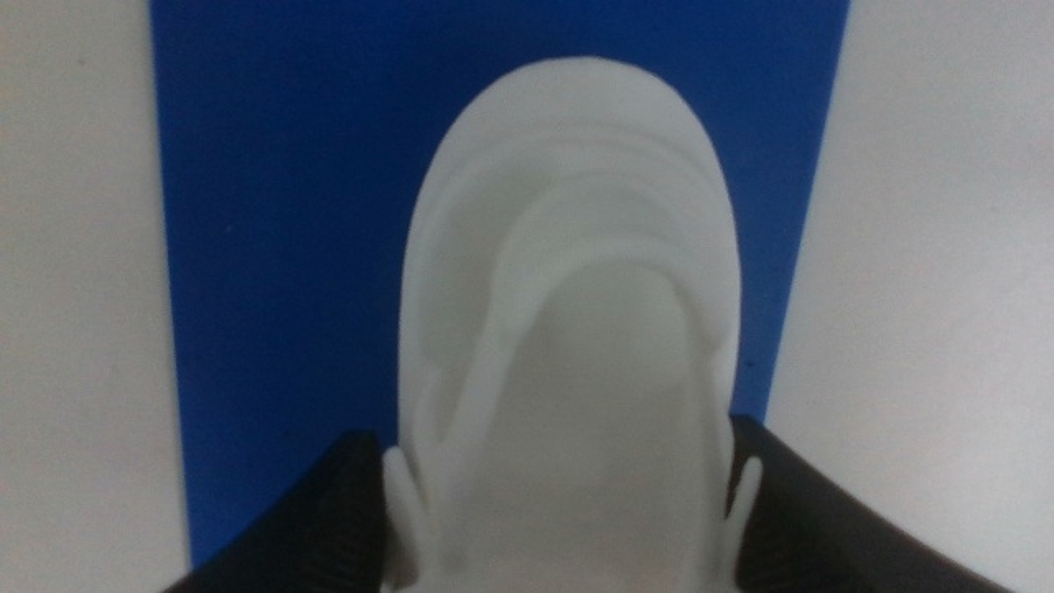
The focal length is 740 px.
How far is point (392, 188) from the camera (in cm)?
11.2
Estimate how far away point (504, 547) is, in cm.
12.5
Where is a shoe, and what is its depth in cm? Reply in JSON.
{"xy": [557, 466], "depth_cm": 12.3}
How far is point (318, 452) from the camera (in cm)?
12.5
